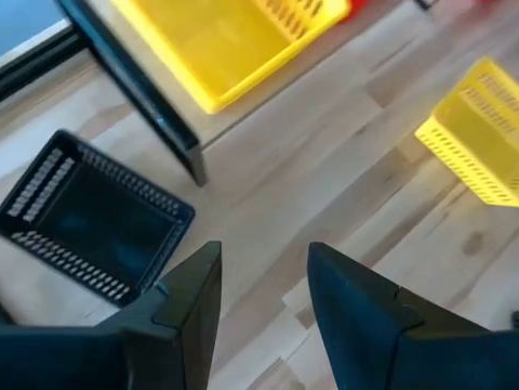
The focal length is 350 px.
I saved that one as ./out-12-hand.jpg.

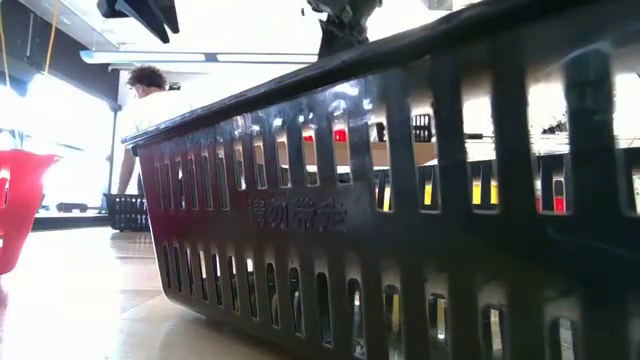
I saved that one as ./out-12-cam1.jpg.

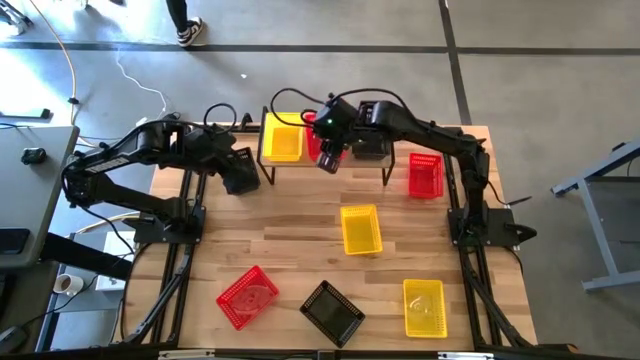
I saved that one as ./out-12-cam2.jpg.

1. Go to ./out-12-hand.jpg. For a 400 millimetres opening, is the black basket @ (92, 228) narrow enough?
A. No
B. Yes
B
